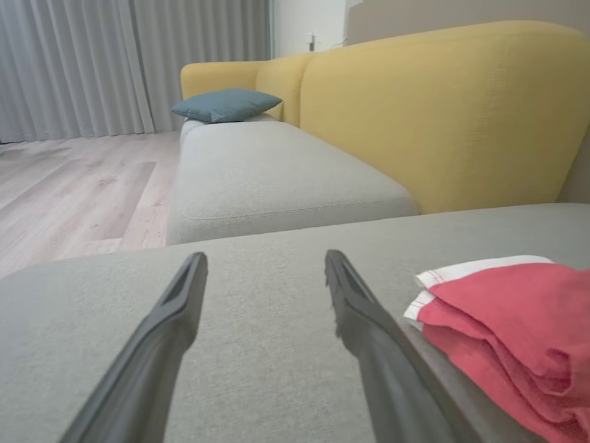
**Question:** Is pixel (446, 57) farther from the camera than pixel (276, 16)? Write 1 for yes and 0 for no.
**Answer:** 0

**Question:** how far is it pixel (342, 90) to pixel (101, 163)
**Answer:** About 1.98 meters.

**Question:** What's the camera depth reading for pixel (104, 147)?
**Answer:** About 2.67 meters.

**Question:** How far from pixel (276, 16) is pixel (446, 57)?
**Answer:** About 2.86 meters.

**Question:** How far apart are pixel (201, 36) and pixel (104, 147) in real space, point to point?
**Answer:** About 1.61 meters.

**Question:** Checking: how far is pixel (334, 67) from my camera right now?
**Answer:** About 1.20 meters.

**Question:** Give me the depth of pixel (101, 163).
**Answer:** About 2.19 meters.

